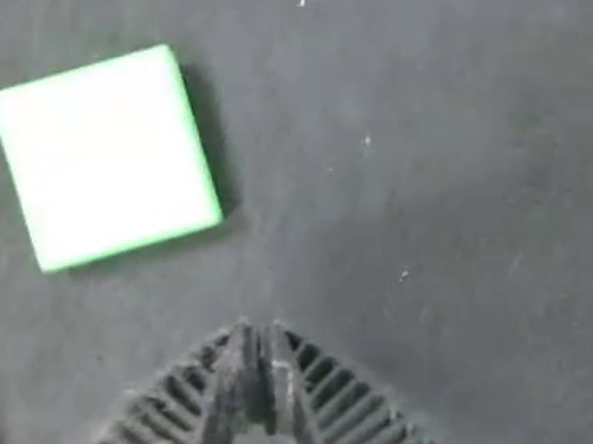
The scene depth at the green square @ (105, 157) is 0.14 m.
Between pixel (116, 383) and pixel (397, 438), the lens is nearest to pixel (397, 438).
Along the camera's viewing axis, pixel (513, 51) is 0.15 m out.
The straight-line distance between the green square @ (105, 157) and pixel (513, 51) is 0.08 m.
As the crow flies, pixel (324, 171) to pixel (68, 195) is 0.05 m.
